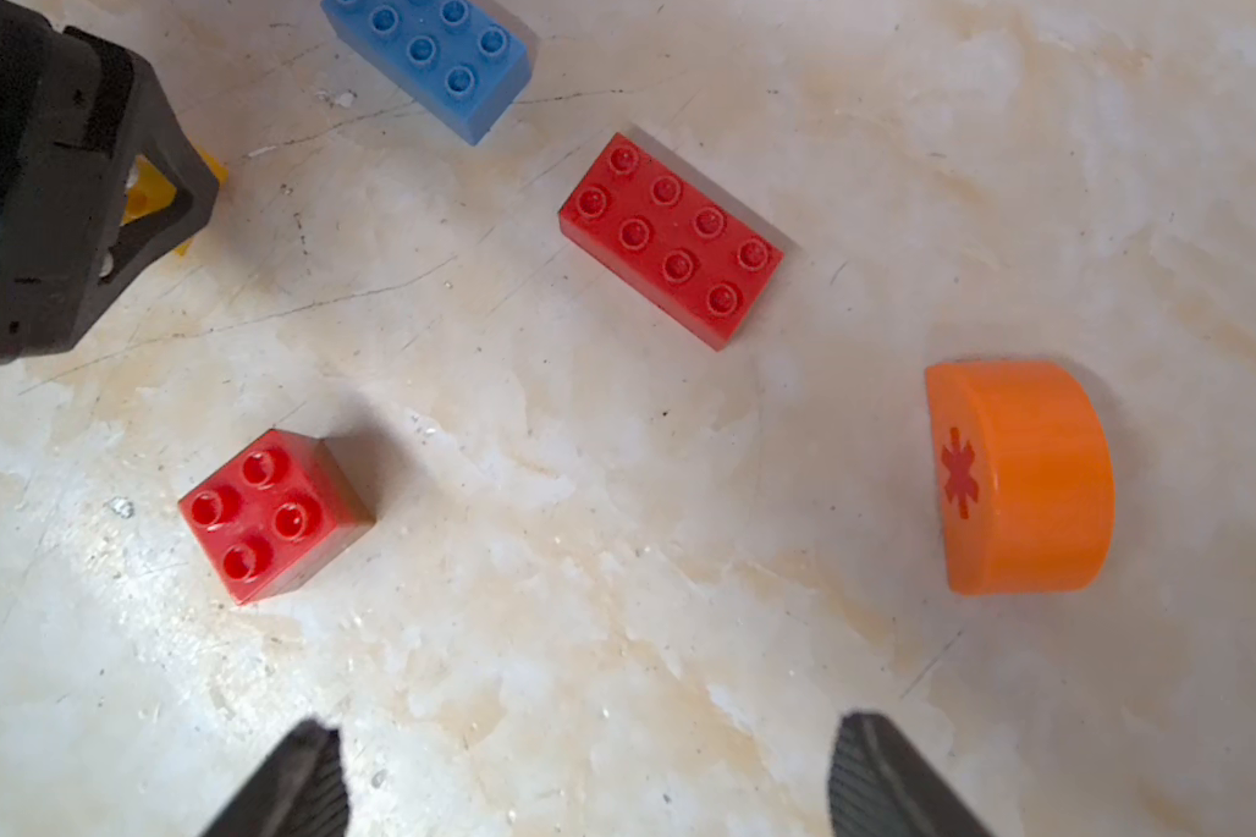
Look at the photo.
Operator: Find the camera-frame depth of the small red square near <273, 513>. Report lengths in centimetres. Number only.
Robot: 21.6
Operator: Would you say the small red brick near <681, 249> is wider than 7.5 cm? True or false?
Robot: false
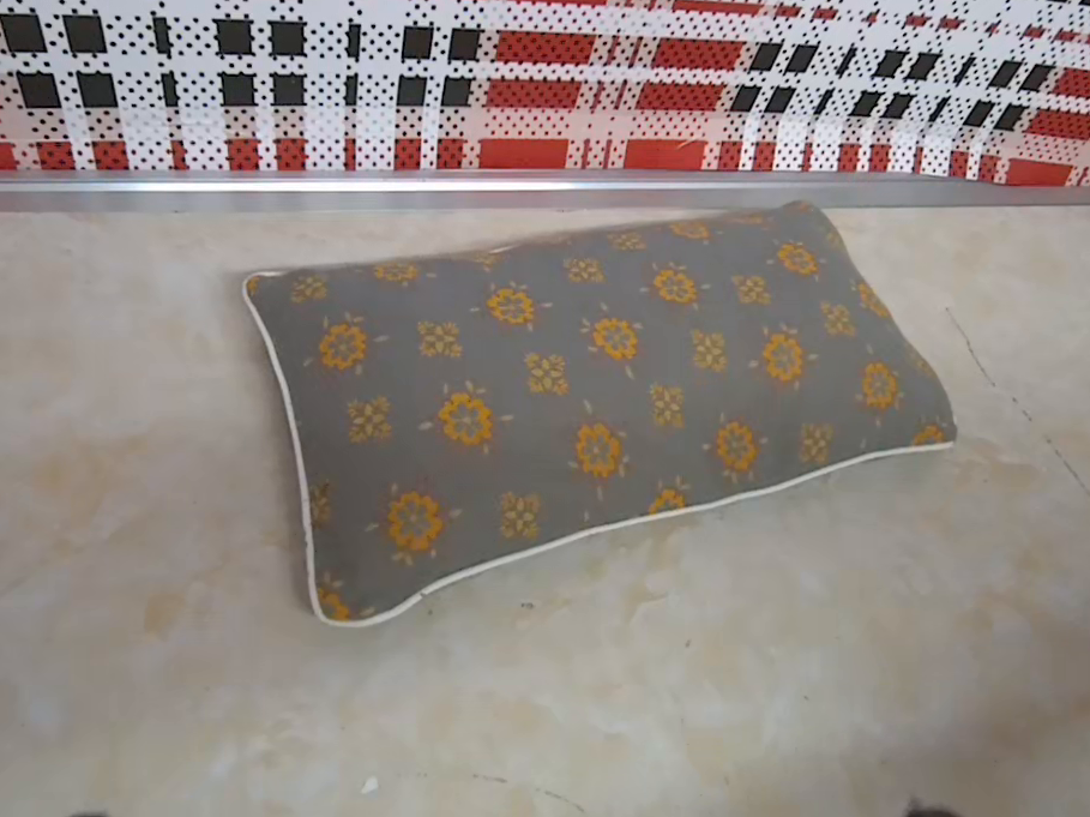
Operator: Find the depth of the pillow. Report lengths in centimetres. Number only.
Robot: 37.1
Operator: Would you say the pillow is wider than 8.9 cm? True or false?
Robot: true
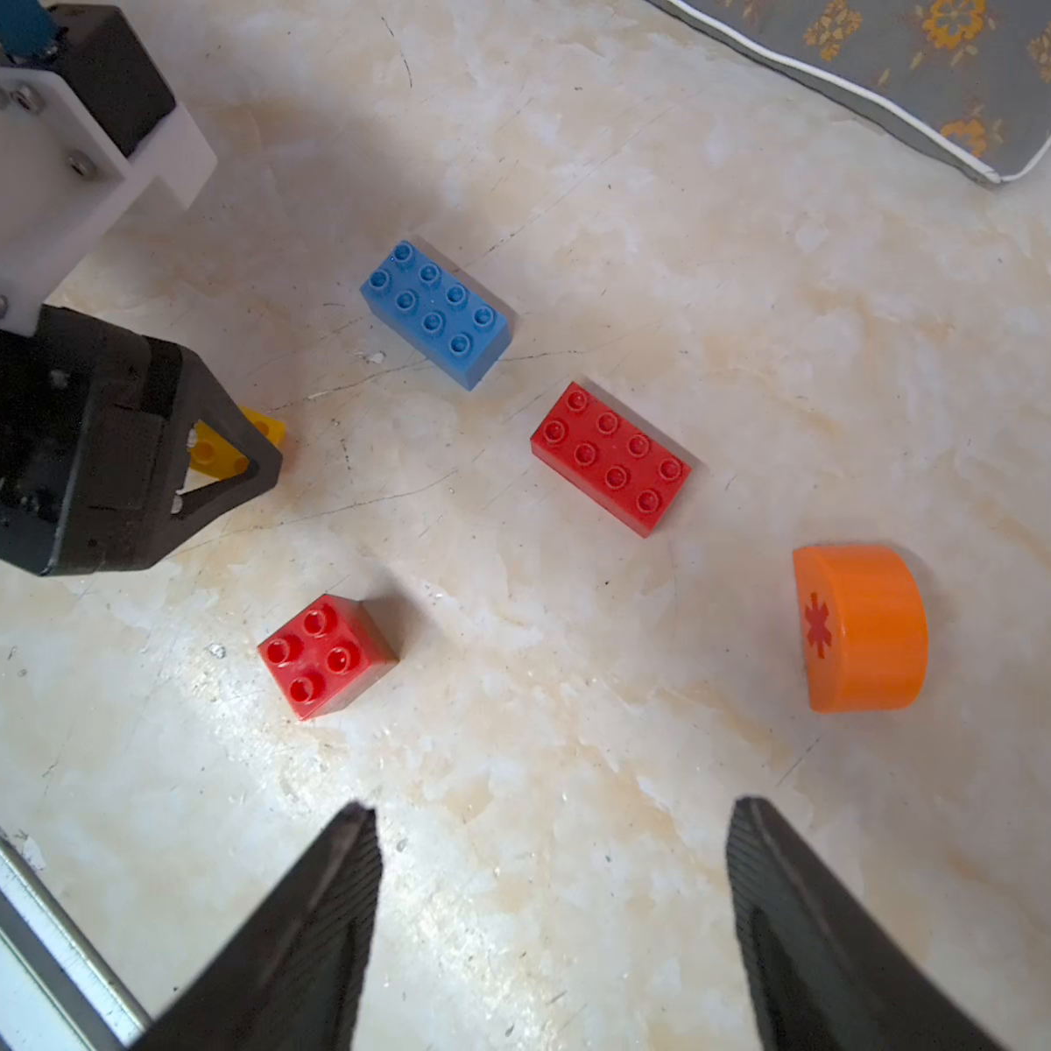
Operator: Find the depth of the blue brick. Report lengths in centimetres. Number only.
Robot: 26.9
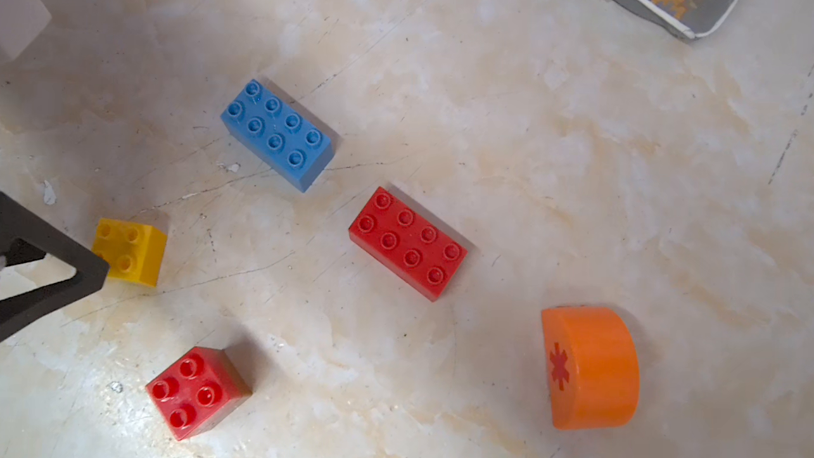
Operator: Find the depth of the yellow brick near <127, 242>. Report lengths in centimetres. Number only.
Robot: 24.9
